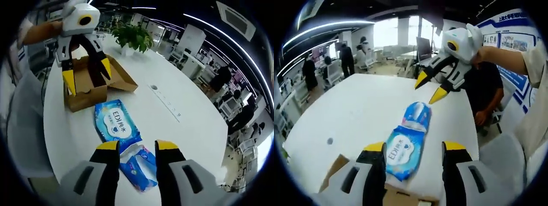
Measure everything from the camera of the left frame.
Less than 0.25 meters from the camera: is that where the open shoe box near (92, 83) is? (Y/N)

N.

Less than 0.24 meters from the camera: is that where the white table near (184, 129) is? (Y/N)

N.

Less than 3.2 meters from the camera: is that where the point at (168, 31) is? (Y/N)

N.

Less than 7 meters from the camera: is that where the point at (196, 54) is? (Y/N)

Y.

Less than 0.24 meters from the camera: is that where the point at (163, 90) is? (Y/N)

N.

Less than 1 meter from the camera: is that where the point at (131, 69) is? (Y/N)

Y.

